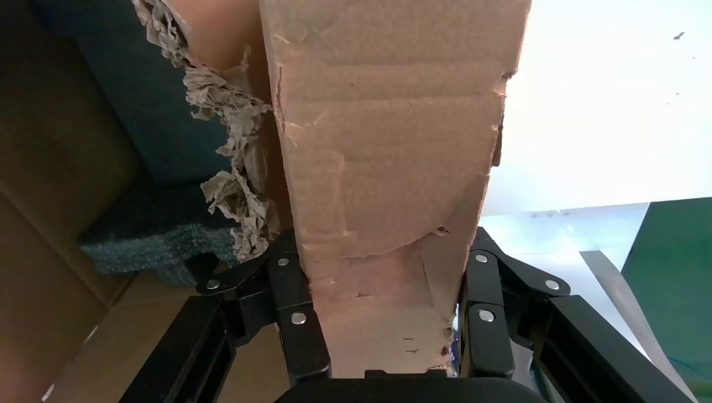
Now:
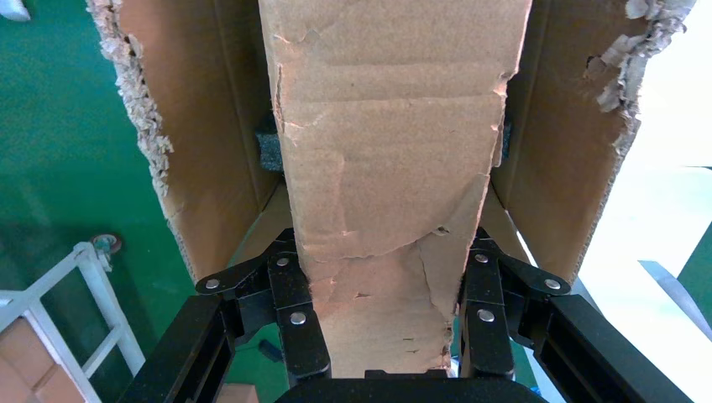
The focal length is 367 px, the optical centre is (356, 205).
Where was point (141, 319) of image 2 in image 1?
hidden
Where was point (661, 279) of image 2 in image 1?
[599, 272]
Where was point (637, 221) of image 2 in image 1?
[573, 216]
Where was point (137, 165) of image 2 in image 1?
hidden
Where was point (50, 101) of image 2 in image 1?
out of view
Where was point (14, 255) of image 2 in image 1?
out of view
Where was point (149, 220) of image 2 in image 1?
hidden
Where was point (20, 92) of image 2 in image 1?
out of view
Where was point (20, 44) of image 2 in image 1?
out of view
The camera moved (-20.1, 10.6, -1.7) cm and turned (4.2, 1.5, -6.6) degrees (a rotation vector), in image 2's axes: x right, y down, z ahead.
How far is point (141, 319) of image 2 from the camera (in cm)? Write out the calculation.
In image 1: hidden, so can't triangulate
Estimated depth ≈ 168.3 cm
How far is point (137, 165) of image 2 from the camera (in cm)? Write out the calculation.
In image 1: hidden, so can't triangulate
Estimated depth ≈ 122.2 cm
